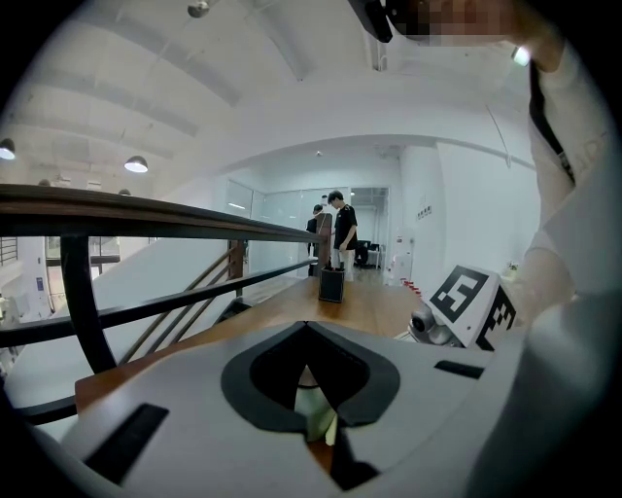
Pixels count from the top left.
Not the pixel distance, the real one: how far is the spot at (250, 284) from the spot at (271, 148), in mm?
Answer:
I get 2074 mm.
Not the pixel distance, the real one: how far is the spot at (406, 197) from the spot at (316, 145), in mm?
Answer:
I get 2238 mm.
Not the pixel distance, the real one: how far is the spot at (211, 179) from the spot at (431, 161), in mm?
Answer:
I get 3920 mm.
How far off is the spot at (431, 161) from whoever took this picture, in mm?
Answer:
Depth: 1396 mm.
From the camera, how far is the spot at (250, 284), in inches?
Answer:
Estimated at 22.3 in.
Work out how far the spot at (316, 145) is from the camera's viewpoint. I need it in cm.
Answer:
It's 171.4 cm away.
